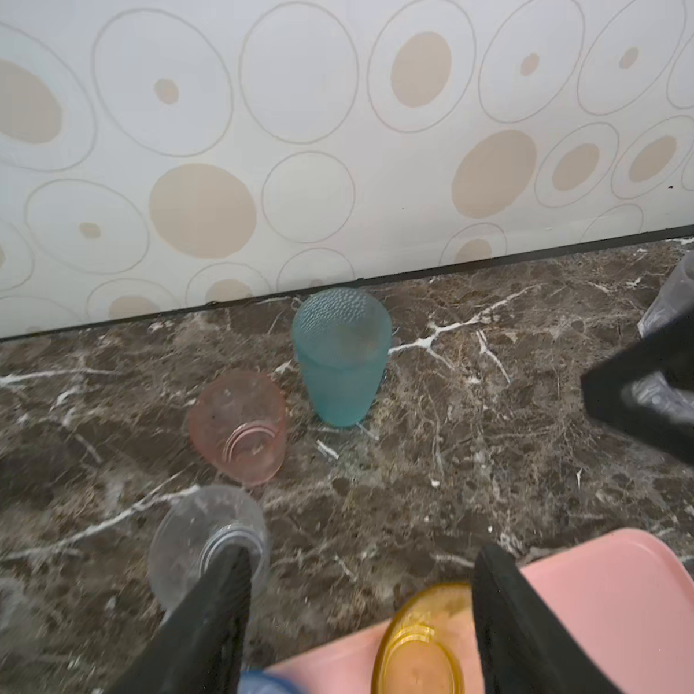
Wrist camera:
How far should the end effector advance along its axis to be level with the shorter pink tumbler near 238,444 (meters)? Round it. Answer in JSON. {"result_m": 0.23}
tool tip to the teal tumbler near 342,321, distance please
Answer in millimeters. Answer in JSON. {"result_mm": 245}
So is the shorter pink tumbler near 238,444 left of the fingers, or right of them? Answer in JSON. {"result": "left"}
